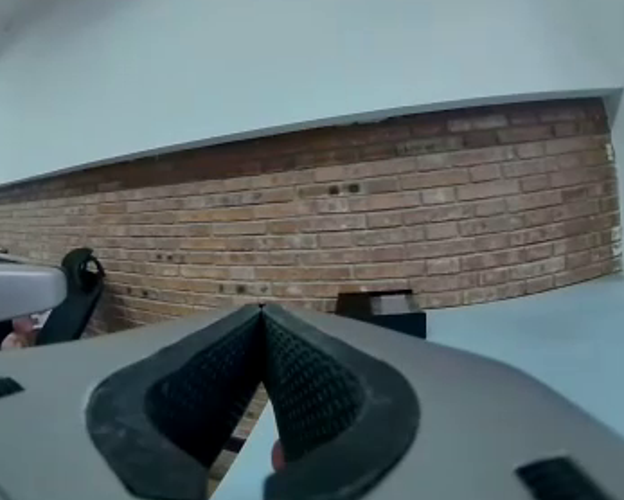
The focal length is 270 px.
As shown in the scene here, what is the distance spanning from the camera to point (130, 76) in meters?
0.85

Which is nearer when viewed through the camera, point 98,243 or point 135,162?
point 135,162

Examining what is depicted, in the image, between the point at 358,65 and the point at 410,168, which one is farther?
the point at 410,168

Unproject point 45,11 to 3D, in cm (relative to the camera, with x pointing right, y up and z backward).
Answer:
(-196.0, 164.3, -87.9)

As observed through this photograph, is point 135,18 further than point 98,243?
No

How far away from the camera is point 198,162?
1.00 meters

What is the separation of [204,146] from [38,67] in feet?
5.17

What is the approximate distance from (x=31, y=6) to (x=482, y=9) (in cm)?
321.9

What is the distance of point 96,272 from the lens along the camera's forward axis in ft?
3.55

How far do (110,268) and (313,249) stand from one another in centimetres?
104.0

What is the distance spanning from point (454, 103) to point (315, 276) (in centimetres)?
72.7

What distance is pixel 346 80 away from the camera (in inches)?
28.88

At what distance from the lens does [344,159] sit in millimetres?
914

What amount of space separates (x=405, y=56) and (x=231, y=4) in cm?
70.3

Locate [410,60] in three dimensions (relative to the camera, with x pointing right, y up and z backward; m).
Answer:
(0.331, 0.555, -0.691)

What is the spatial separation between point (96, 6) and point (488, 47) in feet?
6.42

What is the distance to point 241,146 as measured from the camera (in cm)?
96.4

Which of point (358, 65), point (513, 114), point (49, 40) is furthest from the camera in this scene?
point (49, 40)

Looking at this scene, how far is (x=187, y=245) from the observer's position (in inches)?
42.20

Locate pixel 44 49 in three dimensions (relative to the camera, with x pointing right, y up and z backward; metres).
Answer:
(-1.785, 1.229, -0.925)

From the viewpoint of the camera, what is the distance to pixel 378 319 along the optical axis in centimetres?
77.0

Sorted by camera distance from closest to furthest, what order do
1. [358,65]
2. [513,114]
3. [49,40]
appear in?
[358,65] → [513,114] → [49,40]

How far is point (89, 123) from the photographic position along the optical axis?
929 millimetres
